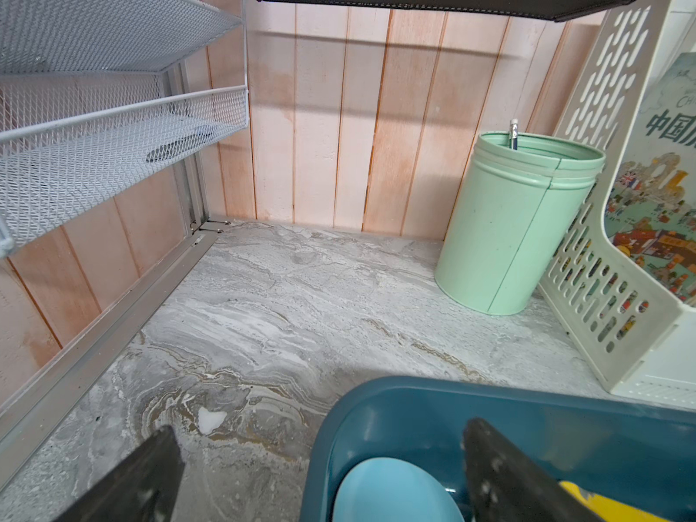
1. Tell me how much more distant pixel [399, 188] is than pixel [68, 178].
About 31.2 centimeters
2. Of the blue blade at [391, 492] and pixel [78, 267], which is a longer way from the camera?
Pixel [78, 267]
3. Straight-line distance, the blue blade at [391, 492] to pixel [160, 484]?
About 12.3 centimeters
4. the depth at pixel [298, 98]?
About 41.0 centimeters
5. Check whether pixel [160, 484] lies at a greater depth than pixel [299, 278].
No
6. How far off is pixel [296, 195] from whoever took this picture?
About 47.4 centimeters
